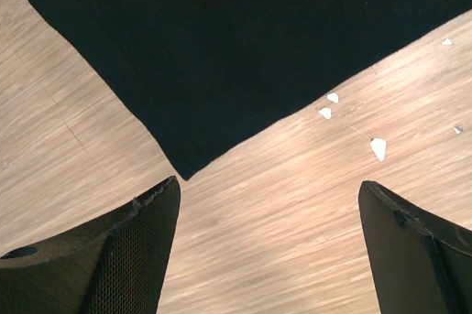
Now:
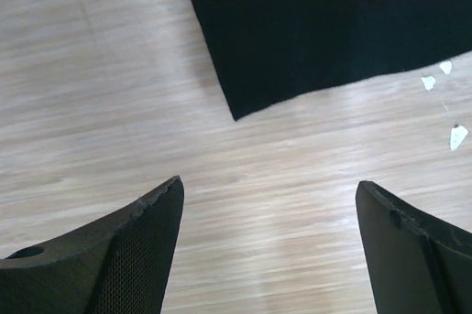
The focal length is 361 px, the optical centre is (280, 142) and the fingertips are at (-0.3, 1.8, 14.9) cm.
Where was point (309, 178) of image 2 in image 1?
[272, 209]
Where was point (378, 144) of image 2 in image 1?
[312, 170]
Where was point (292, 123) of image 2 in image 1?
[236, 170]
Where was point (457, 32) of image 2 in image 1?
[324, 71]
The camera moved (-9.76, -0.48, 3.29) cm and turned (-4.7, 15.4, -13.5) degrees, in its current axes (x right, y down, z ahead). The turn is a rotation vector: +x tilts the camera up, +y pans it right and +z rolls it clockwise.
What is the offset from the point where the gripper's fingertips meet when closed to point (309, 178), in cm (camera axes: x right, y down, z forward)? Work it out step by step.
Same point in image 1: (272, 209)
Lens distortion: small
Without the rotation = (272, 209) rotated by (4.7, -15.4, 13.5) degrees = (161, 166)
Shift in x = 161 - 309 = -148 px
Pixels from centre = 161 - 280 = -119 px
Depth = (focal length * move right - pixels from centre * move ahead) / shift = (361 * (-9.76) - (-119) * 3.29) / (-148) = (-3523.36 - (-391.51)) / (-148) = -3131.85 / (-148) = 21.2 cm
Right of the camera = (x - centre x) * depth / focal length = (309 - 280) * 21.2 / 361 = 1.7 cm
Down from the camera = (y - centre y) * depth / focal length = (178 - 142) * 21.2 / 361 = 2.1 cm
From the fingertips = (right, down, depth) - fingertips = (1.7, 2.1, 21.2) - (-0.3, 1.8, 14.9) = (2.0, 0.3, 6.3) cm
Is that point where the fingertips would close? no
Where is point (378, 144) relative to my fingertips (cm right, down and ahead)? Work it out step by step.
Same point in image 1: (312, 170)
Lens distortion: small
Without the rotation = (312, 170) rotated by (4.7, -15.4, 13.5) degrees = (211, 136)
Shift in x = 211 - 378 = -167 px
Pixels from centre = 211 - 280 = -69 px
Depth = (focal length * move right - pixels from centre * move ahead) / shift = (361 * (-9.76) - (-69) * 3.29) / (-167) = (-3523.36 - (-227.01)) / (-167) = -3296.35 / (-167) = 19.7 cm
Right of the camera = (x - centre x) * depth / focal length = (378 - 280) * 19.7 / 361 = 5.3 cm
Down from the camera = (y - centre y) * depth / focal length = (144 - 142) * 19.7 / 361 = 0.1 cm
From the fingertips = (right, down, depth) - fingertips = (5.3, 0.1, 19.7) - (-0.3, 1.8, 14.9) = (5.6, -1.7, 4.8) cm
Is that point where the fingertips would close? no
